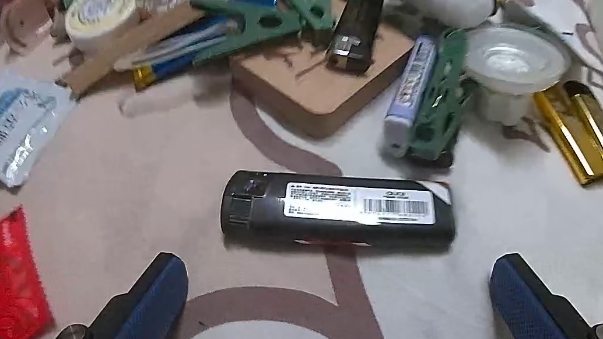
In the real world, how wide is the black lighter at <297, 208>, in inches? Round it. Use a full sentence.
The breadth of the black lighter at <297, 208> is about 1 inch.

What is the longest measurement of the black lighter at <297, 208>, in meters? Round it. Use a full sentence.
The object referred to as the black lighter at <297, 208> is roughly 0.08 meters long.

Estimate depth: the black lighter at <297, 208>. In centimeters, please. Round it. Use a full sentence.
From the viewpoint of this photo, the black lighter at <297, 208> is 12 centimeters away.

